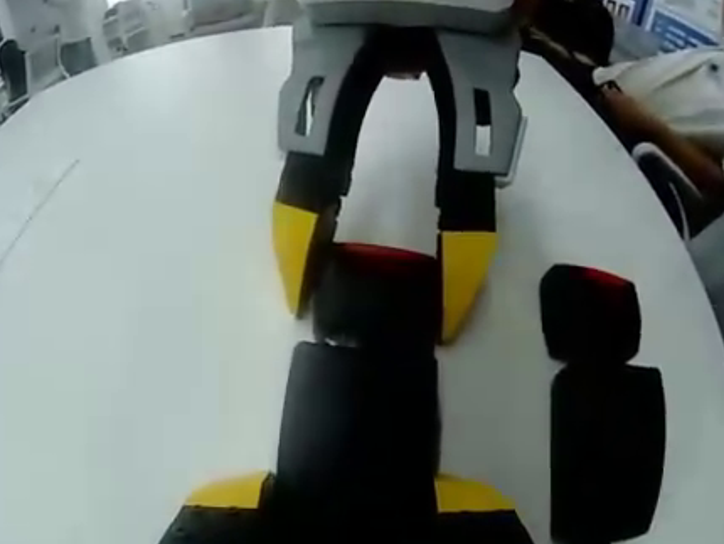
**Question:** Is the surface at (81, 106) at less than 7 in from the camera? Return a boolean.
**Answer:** False

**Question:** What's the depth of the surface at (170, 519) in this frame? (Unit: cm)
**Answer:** I'd estimate 10 cm.

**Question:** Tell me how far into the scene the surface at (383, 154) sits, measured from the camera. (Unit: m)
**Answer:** Maybe 0.25 m.

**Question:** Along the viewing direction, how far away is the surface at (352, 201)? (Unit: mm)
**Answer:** About 219 mm from the camera.

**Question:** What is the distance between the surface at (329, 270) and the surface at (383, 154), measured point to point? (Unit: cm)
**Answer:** Close to 14 cm.

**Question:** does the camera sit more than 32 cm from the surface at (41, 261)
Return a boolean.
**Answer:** False

